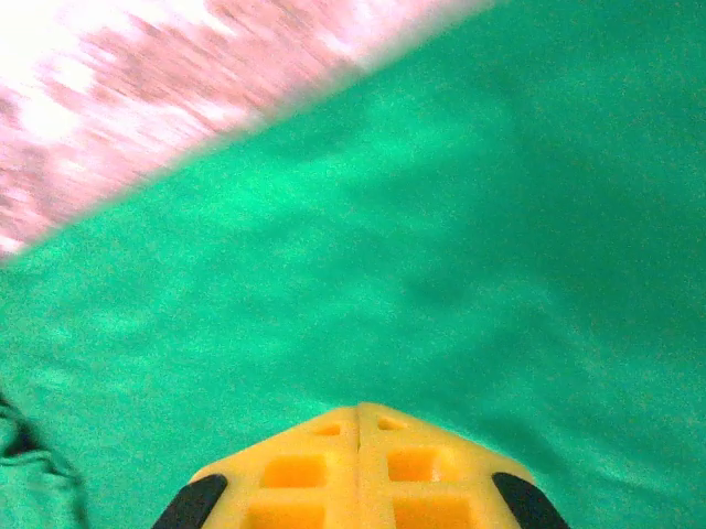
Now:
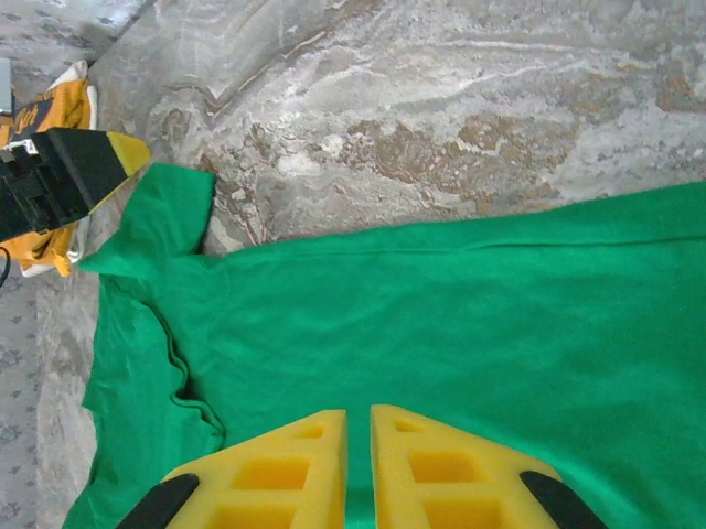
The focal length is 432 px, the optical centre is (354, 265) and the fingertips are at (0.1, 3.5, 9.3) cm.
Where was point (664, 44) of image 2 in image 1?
out of view
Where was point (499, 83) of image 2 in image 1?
out of view
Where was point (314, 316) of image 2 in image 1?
[119, 314]
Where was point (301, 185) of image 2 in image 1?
[63, 146]
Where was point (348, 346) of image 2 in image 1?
[166, 342]
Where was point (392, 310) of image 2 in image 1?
[198, 283]
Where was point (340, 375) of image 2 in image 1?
[172, 381]
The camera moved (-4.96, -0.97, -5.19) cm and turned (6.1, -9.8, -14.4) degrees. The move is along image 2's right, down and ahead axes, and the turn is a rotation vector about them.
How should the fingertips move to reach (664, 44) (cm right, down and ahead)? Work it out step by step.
Same point in image 1: out of view, so can't triangulate
Depth by eye ≈ 14.6 cm
Right of the camera = (x - centre x) * depth / focal length = (664 - 354) * 14.6 / 432 = 10.5 cm
Down from the camera = (y - centre y) * depth / focal length = (44 - 265) * 14.6 / 432 = -7.5 cm
From the fingertips = (right, down, depth) - fingertips = (10.5, -7.5, 14.6) - (0.1, 3.5, 9.3) = (10.4, -11.0, 5.3) cm
Is that point where the fingertips would close? no
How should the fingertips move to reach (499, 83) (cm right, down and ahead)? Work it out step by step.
Same point in image 1: out of view, so can't triangulate
Depth by eye ≈ 18.4 cm
Right of the camera = (x - centre x) * depth / focal length = (499 - 354) * 18.4 / 432 = 6.2 cm
Down from the camera = (y - centre y) * depth / focal length = (83 - 265) * 18.4 / 432 = -7.8 cm
From the fingertips = (right, down, depth) - fingertips = (6.2, -7.8, 18.4) - (0.1, 3.5, 9.3) = (6.1, -11.3, 9.1) cm
Is that point where the fingertips would close? no
